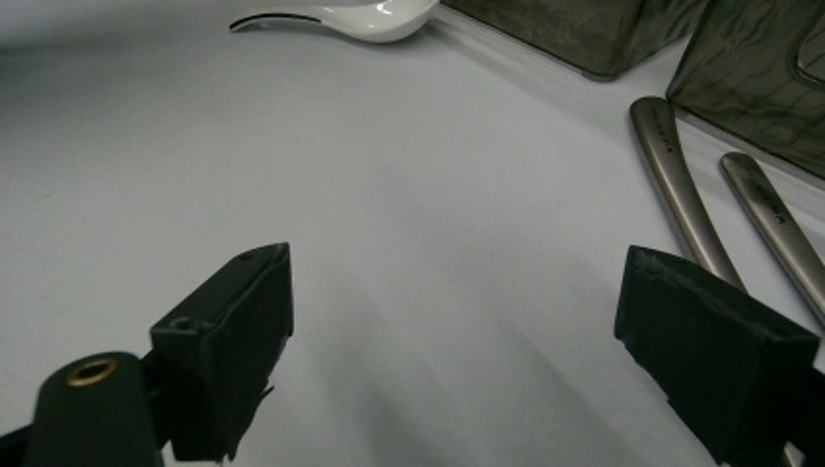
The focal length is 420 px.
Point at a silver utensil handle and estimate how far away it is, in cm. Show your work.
Position in the image: (759, 199)
Endpoints: (769, 244), (797, 225)
Size in the image = √((797 − 769)² + (244 − 225)²) = 34 px
Physical size ≈ 1.2 cm
Distance = focal length × physical size ÷ size in the image = 420 × 1.2 ÷ 34 = 14.8 cm
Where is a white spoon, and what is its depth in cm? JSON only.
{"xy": [386, 22], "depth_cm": 22.0}
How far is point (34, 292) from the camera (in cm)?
14.7
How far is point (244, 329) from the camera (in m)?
0.067
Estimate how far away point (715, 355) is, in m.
0.067
